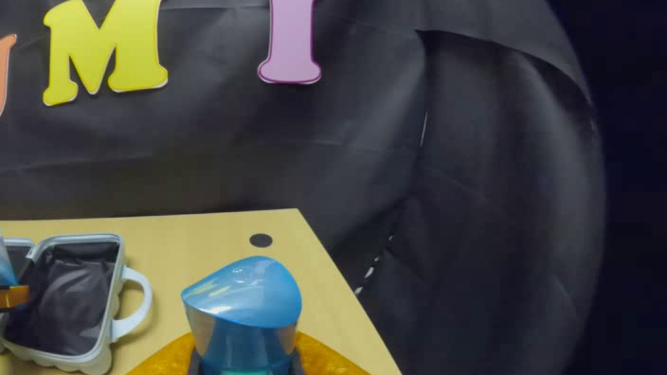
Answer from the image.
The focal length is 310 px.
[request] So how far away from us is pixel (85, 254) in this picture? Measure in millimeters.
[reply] 363mm
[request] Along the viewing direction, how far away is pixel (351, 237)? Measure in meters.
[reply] 0.902m
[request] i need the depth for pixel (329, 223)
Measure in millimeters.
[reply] 835mm
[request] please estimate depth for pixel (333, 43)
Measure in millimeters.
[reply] 610mm
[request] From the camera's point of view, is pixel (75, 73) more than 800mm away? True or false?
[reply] False
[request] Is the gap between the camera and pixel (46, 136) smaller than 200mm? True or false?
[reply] False
